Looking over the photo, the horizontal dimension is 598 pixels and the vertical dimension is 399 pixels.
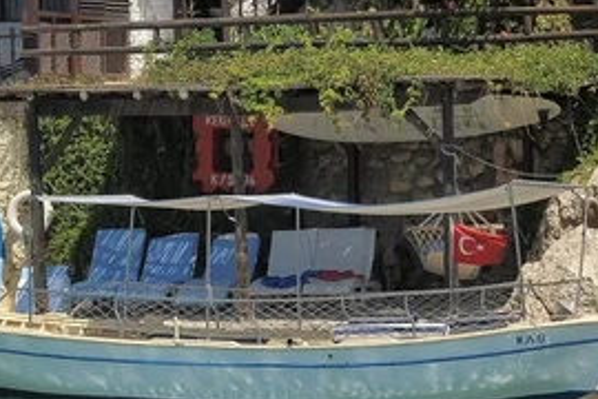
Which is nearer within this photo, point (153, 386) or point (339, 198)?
point (153, 386)

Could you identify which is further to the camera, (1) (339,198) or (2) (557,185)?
(1) (339,198)

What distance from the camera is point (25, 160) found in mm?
29574

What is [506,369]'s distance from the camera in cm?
2281

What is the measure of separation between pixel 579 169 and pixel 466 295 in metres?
2.02

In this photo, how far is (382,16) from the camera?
26.7 metres

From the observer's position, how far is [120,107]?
26.4 meters

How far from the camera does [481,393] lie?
2304cm

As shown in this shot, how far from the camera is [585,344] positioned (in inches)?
885

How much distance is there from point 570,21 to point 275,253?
457 cm

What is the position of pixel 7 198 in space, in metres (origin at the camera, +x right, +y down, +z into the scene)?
(-3.66, -0.01, 29.65)

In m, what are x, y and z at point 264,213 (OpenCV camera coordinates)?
(-0.44, 0.18, 30.00)

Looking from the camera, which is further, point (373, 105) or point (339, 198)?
point (339, 198)

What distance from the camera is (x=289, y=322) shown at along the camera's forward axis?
83.9ft

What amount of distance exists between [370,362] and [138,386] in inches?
102

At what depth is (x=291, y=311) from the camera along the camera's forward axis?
2676 cm

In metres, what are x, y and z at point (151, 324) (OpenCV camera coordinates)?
(-1.54, 1.31, 24.59)

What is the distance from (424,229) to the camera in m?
27.2

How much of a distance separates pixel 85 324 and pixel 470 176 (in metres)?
6.03

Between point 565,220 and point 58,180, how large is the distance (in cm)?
780

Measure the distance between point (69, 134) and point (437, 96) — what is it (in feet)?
15.0
